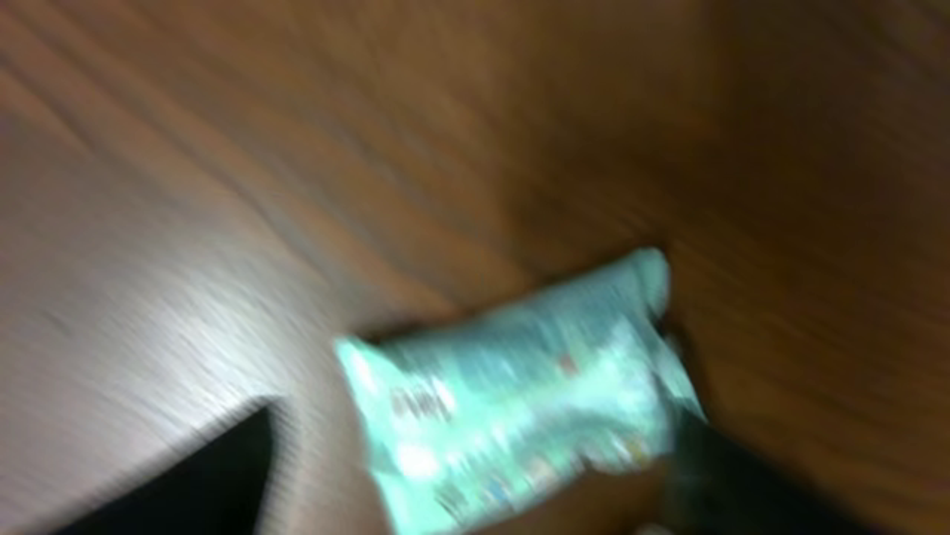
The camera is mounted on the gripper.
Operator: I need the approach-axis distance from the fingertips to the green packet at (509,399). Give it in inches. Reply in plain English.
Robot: The gripper's remaining advance to be level with the green packet at (509,399) is 2.7 in.
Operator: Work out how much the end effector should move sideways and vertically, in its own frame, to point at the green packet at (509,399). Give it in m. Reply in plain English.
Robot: The in-plane displacement from the gripper axis to the green packet at (509,399) amounts to 0.014 m right and 0.046 m down.
